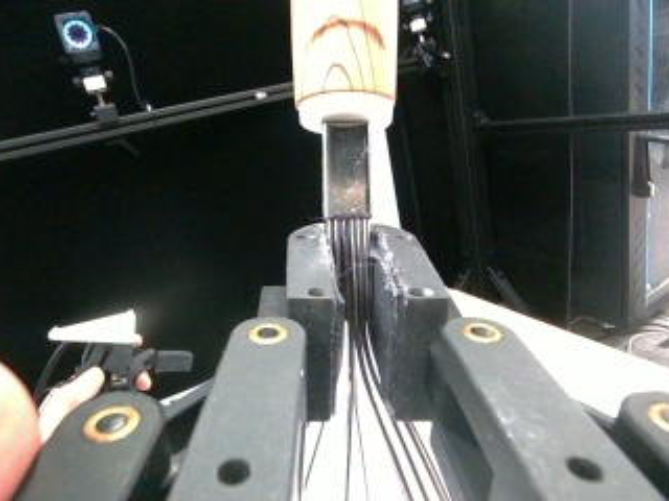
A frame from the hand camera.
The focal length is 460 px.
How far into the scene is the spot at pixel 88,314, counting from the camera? 1.089 m
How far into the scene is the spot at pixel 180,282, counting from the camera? 1.190 m
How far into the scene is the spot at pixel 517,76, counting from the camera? 1.373 m
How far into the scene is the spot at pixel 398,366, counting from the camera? 0.080 m
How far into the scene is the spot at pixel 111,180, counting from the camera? 1.056 m
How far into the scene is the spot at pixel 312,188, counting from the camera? 1.338 m
